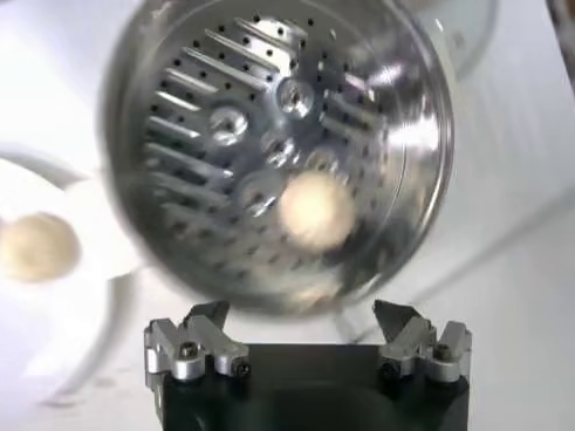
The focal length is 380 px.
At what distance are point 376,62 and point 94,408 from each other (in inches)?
22.02

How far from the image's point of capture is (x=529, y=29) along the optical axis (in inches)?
25.71

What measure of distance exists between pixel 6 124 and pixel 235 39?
30.1 cm

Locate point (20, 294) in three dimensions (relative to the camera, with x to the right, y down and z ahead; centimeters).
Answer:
(-33.2, 9.8, 46.9)

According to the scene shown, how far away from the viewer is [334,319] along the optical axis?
58.7 cm

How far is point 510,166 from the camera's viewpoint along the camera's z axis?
25.91 inches

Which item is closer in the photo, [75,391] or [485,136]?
[75,391]

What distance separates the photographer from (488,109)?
64.0 cm

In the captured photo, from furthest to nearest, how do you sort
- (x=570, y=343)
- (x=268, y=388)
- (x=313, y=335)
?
(x=570, y=343), (x=313, y=335), (x=268, y=388)

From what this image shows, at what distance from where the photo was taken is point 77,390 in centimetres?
49.4

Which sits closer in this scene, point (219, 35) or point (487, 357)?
point (219, 35)

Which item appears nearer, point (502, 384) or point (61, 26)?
point (61, 26)

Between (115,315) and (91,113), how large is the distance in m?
0.26

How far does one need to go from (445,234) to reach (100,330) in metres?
0.53

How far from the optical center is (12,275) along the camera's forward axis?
0.46m

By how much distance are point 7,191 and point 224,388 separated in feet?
1.50

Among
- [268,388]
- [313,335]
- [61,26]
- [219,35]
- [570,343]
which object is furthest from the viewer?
[570,343]

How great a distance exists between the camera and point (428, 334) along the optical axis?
0.17 m

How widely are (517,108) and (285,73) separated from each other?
46.2cm

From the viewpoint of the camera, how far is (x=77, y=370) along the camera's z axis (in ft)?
1.61

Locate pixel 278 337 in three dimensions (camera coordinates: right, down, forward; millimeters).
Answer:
(-14, 180, 562)

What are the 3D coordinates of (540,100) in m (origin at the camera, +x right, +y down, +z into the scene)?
(0.441, -0.201, 0.668)

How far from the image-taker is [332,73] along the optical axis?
0.43m
